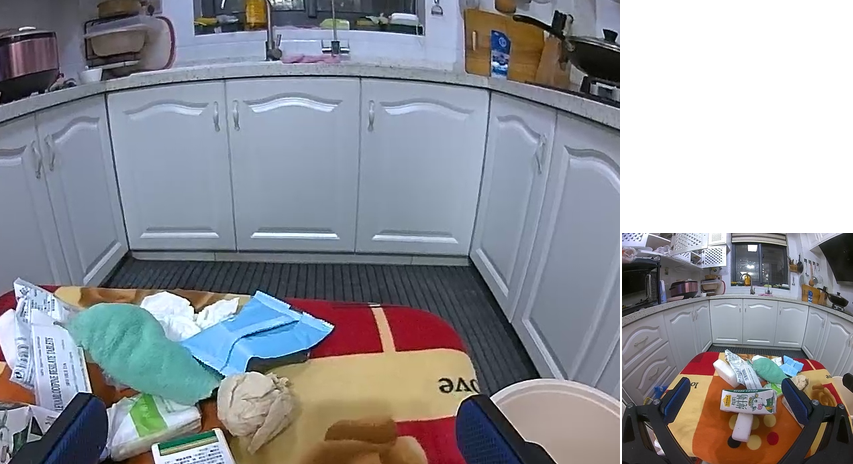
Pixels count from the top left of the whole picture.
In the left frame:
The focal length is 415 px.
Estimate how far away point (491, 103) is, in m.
1.22
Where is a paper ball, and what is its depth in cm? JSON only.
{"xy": [255, 406], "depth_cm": 28.1}
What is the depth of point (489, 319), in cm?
124.9
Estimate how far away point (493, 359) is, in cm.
108.0
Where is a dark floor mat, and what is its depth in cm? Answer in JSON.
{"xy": [306, 279], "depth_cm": 152.0}
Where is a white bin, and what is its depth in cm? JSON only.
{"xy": [584, 446], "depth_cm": 38.8}
